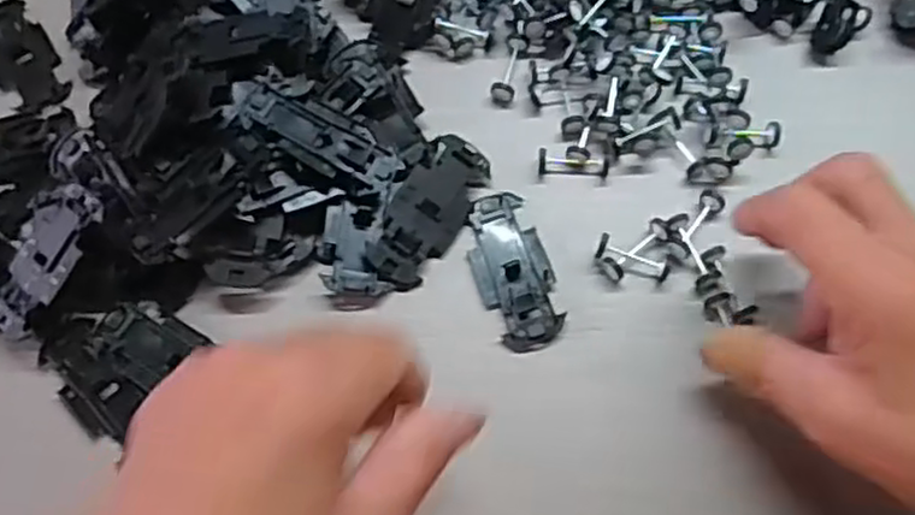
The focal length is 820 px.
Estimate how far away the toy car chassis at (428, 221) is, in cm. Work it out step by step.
Edge pixels: (470, 144), (380, 279)
True size ≈ 6.7 cm
Size in pixels = √((470 - 380)² + (279 - 144)²) = 162 px
Distance = focal length × true size / size in pixels = 820 × 6.7 / 162 = 33.9 cm
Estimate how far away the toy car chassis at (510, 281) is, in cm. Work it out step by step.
Edge pixels: (486, 195), (539, 348)
True size ≈ 6.6 cm
Size in pixels = √((539 - 486)² + (348 - 195)²) = 162 px
Distance = focal length × true size / size in pixels = 820 × 6.6 / 162 = 33.4 cm
